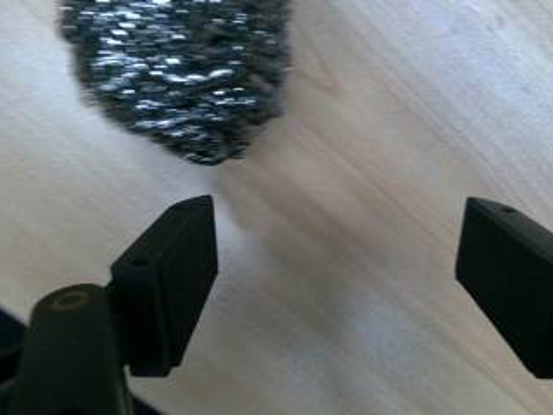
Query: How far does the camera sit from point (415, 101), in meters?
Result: 0.117 m.
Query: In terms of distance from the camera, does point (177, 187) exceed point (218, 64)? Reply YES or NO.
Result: YES.
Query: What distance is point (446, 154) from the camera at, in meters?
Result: 0.120 m.
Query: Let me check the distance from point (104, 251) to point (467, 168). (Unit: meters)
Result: 0.127 m.
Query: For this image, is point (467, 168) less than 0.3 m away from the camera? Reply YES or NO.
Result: YES.
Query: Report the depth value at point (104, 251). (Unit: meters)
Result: 0.135 m.
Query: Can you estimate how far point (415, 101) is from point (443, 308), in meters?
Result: 0.074 m.
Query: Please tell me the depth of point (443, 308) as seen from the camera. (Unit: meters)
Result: 0.132 m.
